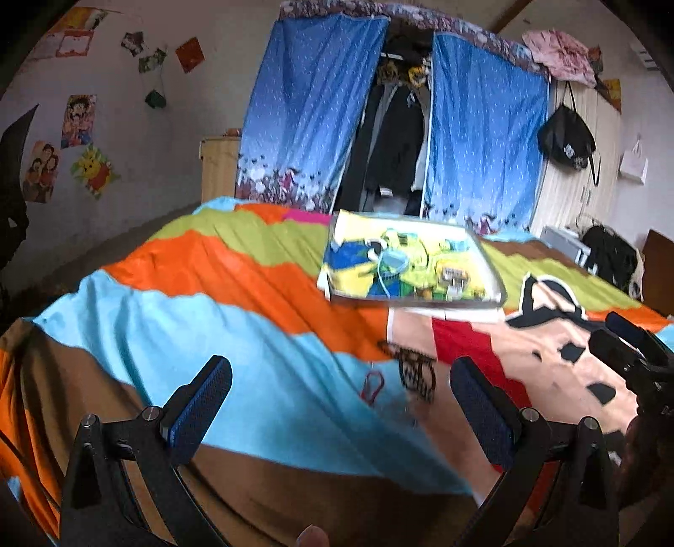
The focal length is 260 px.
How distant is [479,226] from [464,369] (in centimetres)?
133.2

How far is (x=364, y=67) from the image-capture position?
36.55 inches

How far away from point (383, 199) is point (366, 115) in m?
0.48

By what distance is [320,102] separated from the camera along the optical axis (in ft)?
3.46

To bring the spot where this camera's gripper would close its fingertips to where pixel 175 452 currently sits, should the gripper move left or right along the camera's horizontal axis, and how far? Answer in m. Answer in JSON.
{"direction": "left", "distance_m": 0.049}

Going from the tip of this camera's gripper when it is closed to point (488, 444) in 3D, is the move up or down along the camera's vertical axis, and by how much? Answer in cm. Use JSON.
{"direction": "down", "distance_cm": 2.0}

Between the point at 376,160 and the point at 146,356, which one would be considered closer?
the point at 146,356

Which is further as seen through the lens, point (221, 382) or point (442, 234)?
point (442, 234)

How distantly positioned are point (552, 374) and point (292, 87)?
1.53 m

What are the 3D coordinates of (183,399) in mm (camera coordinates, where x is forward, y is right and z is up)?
(69, -52, -39)

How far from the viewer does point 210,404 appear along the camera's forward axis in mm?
81

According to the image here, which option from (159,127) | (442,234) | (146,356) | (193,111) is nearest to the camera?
(146,356)

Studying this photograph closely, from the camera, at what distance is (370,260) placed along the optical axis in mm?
524

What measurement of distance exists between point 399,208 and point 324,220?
0.86 m

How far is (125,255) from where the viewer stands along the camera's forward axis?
1388mm

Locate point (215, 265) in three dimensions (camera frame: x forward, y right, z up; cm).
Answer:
(42.2, -21.9, 3.2)

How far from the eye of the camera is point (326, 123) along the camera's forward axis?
3.609ft

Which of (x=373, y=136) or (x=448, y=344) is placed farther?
(x=373, y=136)

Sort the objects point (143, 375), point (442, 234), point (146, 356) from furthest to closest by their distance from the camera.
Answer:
point (442, 234) → point (146, 356) → point (143, 375)

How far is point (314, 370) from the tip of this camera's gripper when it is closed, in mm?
179

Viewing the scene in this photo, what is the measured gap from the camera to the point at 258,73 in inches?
39.56

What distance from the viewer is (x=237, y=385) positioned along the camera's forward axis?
0.23m

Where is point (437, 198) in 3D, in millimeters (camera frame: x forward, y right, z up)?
(1180, 493, 426)

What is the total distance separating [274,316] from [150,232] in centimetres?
205.5

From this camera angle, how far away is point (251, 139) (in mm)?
1179

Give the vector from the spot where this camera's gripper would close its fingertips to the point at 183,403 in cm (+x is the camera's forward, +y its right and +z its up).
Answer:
(-6.3, -5.1, -0.5)

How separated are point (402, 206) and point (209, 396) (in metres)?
1.52
